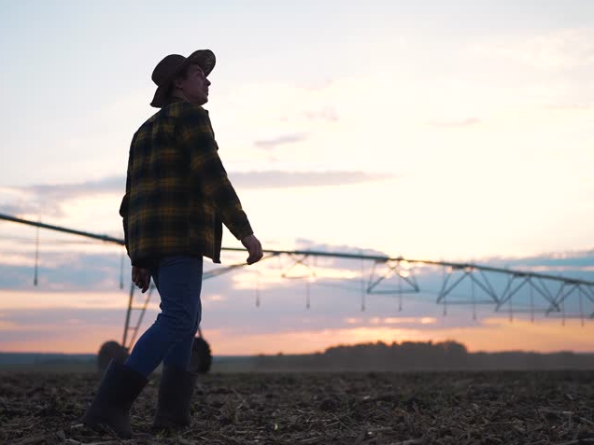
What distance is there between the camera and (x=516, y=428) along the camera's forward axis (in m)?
5.30

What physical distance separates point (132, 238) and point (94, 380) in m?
9.35

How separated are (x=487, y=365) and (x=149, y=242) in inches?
2700

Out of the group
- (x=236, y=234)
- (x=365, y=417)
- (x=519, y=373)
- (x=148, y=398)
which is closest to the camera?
(x=236, y=234)

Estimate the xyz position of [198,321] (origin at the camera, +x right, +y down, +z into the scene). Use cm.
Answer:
(-66, 66, 517)

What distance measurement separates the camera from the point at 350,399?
24.6ft

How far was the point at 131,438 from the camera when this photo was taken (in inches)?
184

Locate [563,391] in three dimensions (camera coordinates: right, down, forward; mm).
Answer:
(3223, 2047, 9574)

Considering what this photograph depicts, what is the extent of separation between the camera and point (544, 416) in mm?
6251

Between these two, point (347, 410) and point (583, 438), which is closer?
point (583, 438)

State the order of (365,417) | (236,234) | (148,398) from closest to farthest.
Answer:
(236,234)
(365,417)
(148,398)

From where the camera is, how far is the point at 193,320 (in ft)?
16.4

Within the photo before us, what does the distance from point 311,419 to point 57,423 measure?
1.85 m

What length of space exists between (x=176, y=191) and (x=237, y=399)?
3477mm

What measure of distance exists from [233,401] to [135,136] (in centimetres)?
318

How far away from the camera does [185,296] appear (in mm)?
4870

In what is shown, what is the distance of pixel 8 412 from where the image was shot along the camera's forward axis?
6069mm

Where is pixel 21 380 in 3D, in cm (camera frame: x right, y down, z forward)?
(-466, 268, 1297)

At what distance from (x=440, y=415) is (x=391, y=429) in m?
1.02

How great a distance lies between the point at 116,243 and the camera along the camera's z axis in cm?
2153

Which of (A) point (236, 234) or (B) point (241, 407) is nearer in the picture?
(A) point (236, 234)

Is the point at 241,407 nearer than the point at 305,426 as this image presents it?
No

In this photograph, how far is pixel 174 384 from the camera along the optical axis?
16.8 feet
